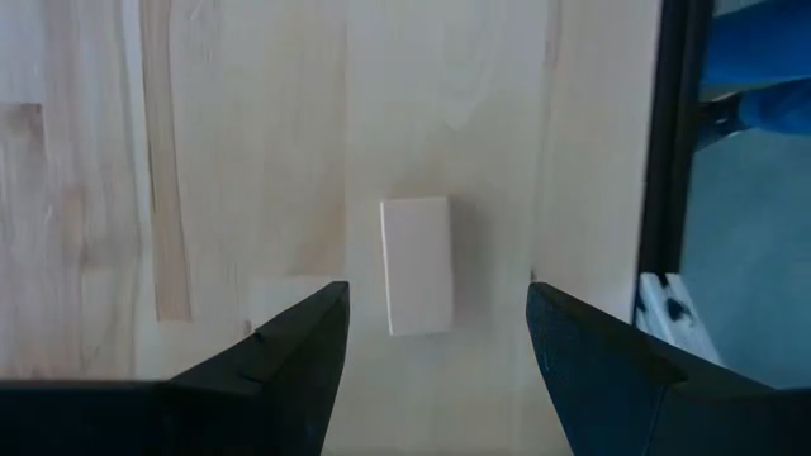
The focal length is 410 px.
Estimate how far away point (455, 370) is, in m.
0.206
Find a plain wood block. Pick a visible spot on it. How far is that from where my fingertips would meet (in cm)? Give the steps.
Where the fingertips would meet: pixel (446, 304), depth ≈ 11.0 cm
Plain wood block: pixel (415, 219), depth ≈ 18.4 cm
Ahead = object depth − fingertip depth = 18.4 − 11.0 = 7.4 cm
Right of the fingertips ≈ -0.7 cm
Down from the fingertips ≈ -2.5 cm
Distance = √(ahead² + right² + down²) = √(7.4² + (-0.7)² + (-2.5)²) = 7.8 cm
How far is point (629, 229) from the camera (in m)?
0.200
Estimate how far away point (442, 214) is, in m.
0.186
